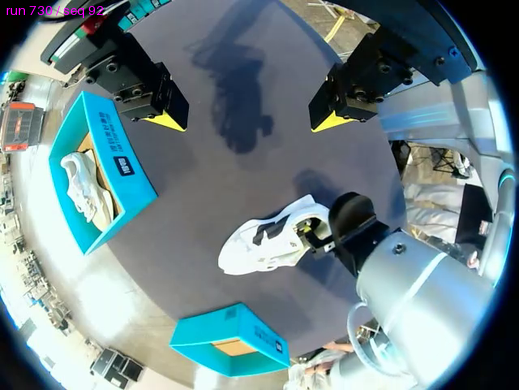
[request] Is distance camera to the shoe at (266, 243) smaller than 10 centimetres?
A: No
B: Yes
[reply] A
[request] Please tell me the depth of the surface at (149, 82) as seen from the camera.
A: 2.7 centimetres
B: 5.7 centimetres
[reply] B
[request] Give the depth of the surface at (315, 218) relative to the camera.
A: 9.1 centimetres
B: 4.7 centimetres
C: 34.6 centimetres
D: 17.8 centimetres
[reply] C
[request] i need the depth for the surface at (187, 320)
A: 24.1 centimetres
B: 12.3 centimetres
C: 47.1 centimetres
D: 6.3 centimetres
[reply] C
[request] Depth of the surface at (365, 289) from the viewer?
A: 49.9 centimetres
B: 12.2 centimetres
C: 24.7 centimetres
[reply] B
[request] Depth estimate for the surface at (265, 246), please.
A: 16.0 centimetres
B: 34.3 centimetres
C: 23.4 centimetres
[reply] B
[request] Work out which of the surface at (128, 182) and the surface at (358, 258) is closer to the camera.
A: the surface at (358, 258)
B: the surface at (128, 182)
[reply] A
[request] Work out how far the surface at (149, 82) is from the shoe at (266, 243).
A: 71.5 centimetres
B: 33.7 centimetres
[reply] B
